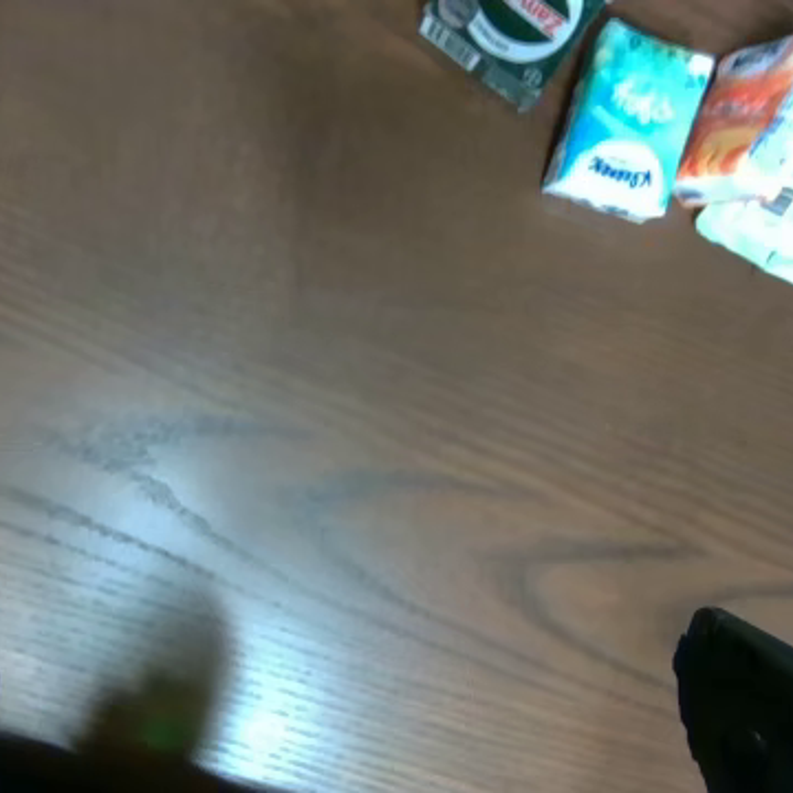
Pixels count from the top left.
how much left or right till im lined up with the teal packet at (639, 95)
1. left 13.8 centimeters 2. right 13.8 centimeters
2. right 13.8 centimeters
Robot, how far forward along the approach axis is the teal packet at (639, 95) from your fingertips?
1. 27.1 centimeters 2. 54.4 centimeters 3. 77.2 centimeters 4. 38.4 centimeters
1. 27.1 centimeters
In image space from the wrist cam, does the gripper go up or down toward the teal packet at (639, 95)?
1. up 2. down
1. up
